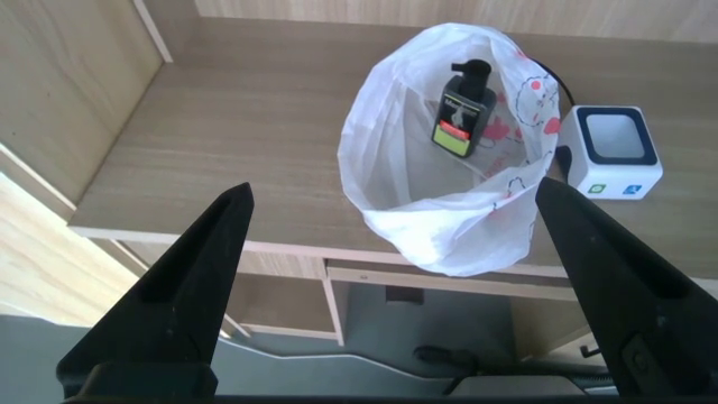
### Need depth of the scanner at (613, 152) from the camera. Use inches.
17.6 inches

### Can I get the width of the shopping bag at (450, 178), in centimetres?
24.8 centimetres

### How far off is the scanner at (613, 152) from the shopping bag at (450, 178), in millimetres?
194 millimetres

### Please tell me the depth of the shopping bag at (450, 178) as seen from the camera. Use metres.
0.491 metres

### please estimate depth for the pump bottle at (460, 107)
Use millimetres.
446 millimetres

